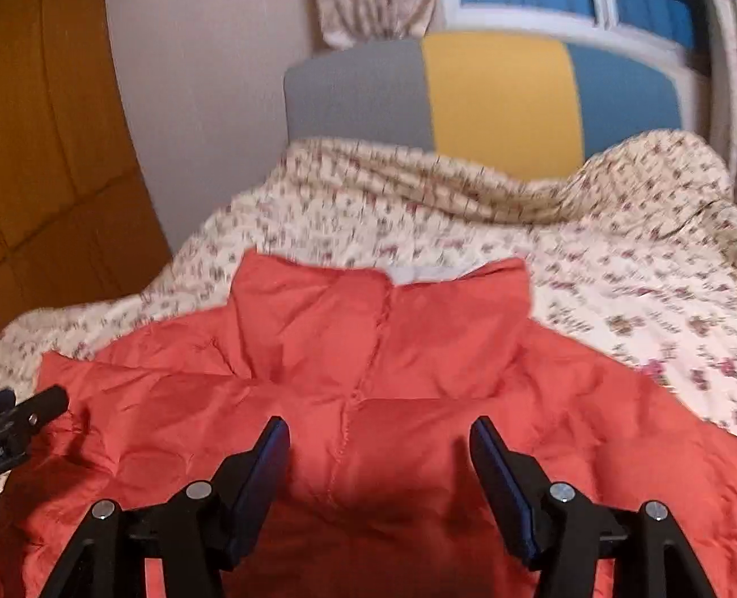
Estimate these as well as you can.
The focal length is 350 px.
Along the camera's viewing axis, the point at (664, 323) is 22.6 cm out.
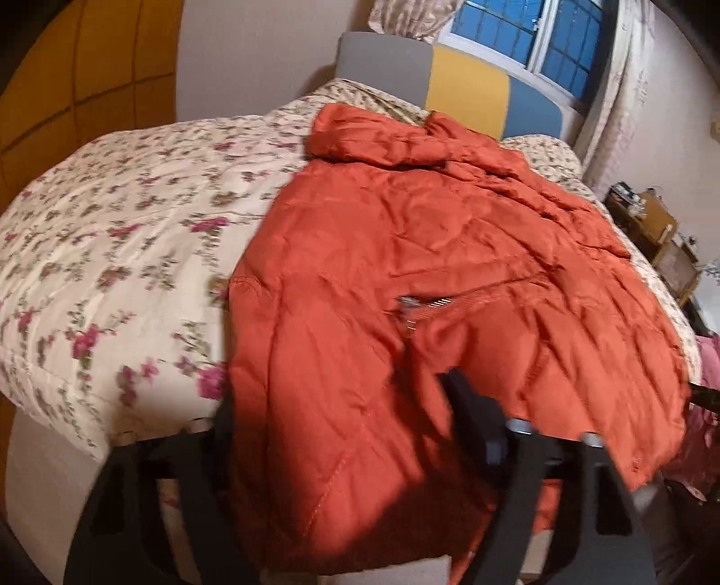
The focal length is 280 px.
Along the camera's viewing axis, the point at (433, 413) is 9.2 cm out.
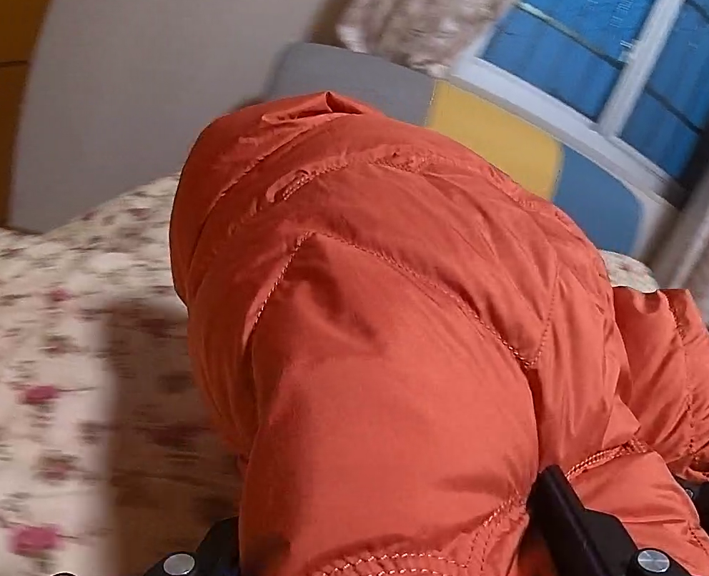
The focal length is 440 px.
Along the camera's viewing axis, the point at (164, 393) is 26.8 cm out.
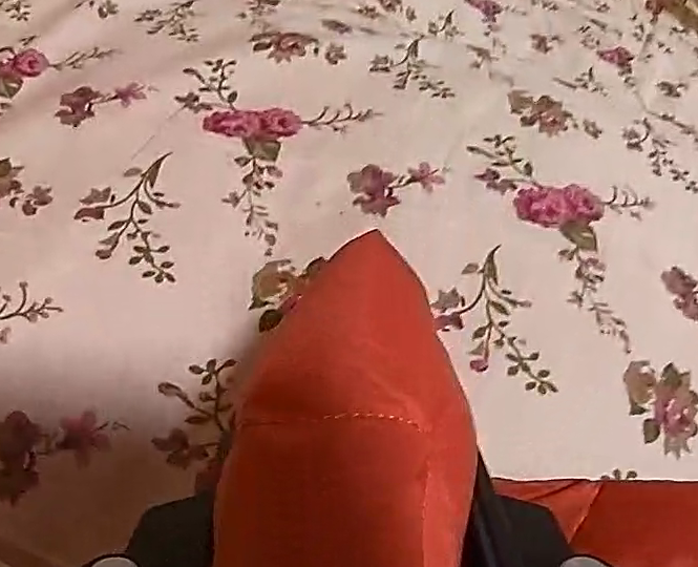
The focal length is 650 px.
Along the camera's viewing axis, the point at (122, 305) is 15.7 cm out.
